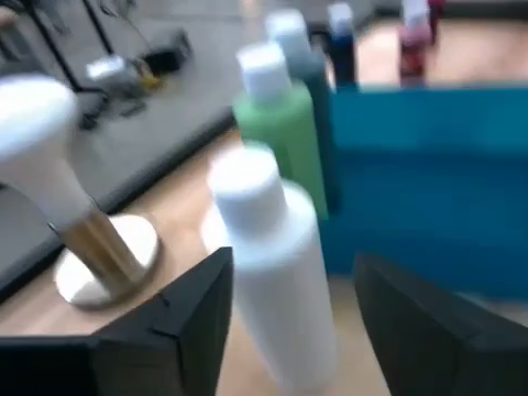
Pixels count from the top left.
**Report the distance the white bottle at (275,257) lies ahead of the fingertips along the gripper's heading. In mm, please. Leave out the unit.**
24

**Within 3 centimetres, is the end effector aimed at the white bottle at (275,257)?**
Yes

